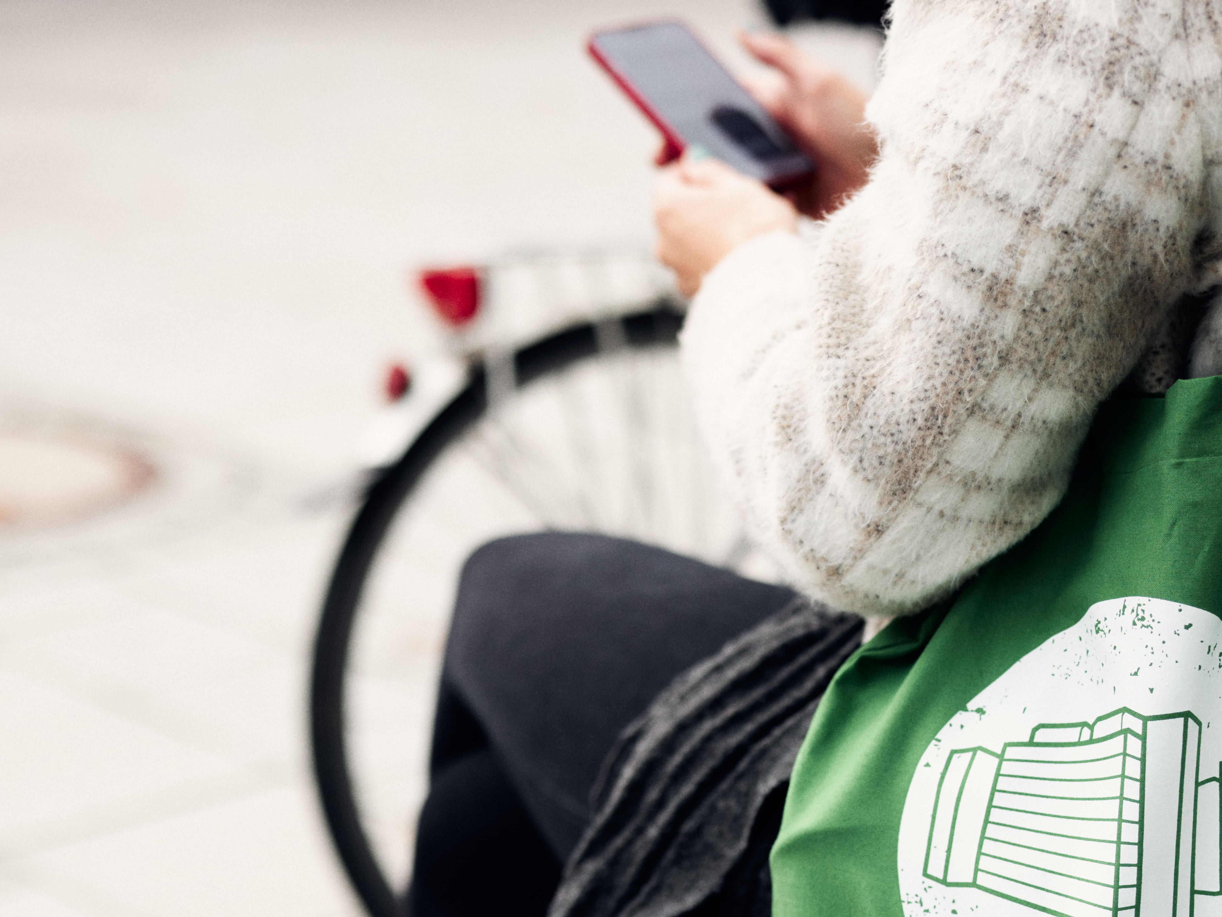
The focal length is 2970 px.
### What's the range from the camera to the smartphone seen at (698, 101) in centimetres? Number only.
180

### From end to end, how long is the smartphone seen at (698, 101) in centimetres? Number only.
15

